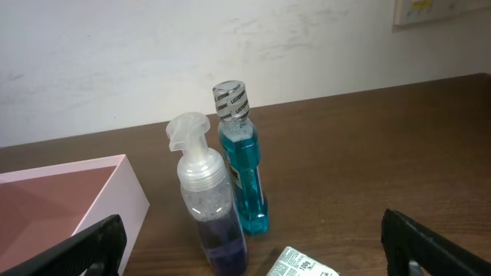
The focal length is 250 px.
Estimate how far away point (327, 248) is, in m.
0.265
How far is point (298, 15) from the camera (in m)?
0.530
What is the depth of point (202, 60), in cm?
57.1
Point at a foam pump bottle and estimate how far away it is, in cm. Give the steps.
Location: (202, 169)
Edge pixels: (184, 201), (230, 189)
Size in pixels = sqrt((230 - 184)^2 + (201 - 189)^2) = 48 px
Physical size ≈ 4.0 cm
Depth = focal length * physical size / size in pixels = 250 * 4.0 / 48 = 20.8 cm
